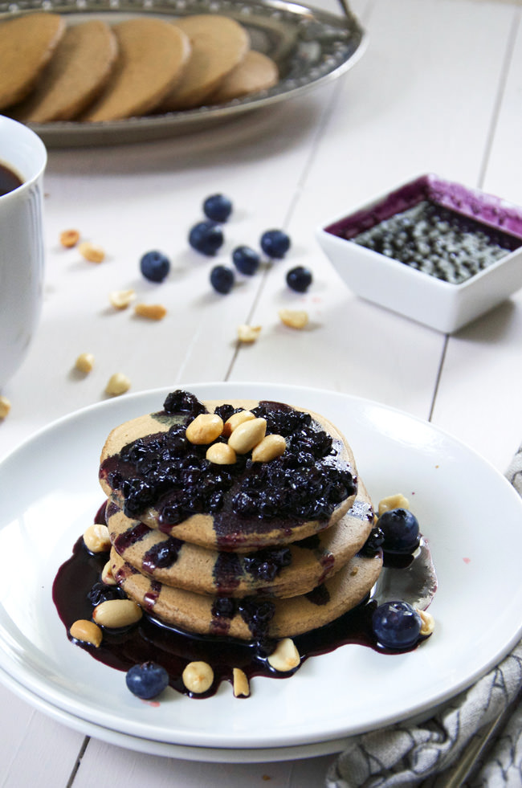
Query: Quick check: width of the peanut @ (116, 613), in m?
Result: 0.010 meters.
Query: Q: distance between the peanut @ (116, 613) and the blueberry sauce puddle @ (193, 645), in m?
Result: 0.028 meters.
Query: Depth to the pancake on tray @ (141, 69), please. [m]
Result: 0.752 meters.
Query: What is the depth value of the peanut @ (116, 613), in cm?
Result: 42.0 centimeters.
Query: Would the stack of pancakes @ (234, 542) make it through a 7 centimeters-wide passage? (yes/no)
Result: No.
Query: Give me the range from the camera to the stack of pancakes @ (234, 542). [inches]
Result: 16.0 inches.
